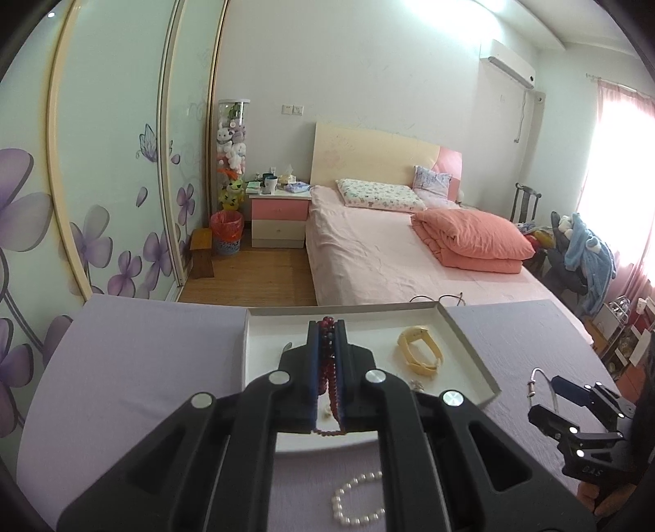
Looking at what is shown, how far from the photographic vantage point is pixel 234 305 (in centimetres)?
142.2

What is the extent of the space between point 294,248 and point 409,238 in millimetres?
958

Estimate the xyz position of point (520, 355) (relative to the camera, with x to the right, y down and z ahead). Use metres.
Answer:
(0.370, 0.169, 0.353)

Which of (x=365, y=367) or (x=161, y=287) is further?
(x=161, y=287)

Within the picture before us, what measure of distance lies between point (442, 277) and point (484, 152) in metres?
2.02

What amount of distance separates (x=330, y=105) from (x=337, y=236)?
1255mm

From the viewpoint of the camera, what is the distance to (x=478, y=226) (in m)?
1.22

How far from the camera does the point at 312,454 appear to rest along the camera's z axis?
0.654 feet

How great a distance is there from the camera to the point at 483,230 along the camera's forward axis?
119.6 centimetres

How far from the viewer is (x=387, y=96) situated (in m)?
1.78

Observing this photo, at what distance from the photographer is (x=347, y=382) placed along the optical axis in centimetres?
7.5

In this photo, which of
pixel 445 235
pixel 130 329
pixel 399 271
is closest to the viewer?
pixel 130 329

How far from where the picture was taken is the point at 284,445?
0.22 m

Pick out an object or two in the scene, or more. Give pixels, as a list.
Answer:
- pearl bracelet (348,499)
- dark red bead strand (328,368)

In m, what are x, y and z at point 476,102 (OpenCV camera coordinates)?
(1.554, -1.716, 1.841)

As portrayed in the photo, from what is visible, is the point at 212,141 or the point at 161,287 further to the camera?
the point at 212,141

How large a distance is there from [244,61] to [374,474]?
237.3 centimetres

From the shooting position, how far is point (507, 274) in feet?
4.13
